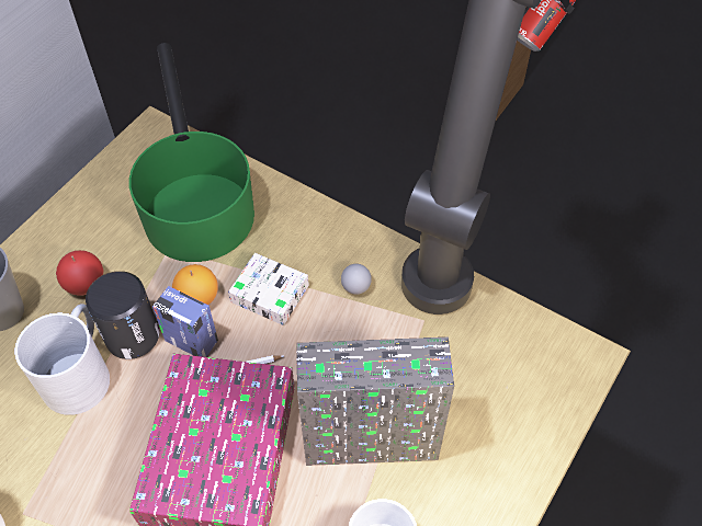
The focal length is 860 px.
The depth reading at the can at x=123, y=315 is 106.0 cm.
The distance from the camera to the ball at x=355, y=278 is 117.4 cm.
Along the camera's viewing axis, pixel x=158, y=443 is 101.7 cm out.
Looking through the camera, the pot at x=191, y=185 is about 131.2 cm away.
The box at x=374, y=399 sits 91.4 cm from the camera.
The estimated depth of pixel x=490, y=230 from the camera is 235.5 cm.
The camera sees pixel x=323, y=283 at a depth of 121.7 cm.
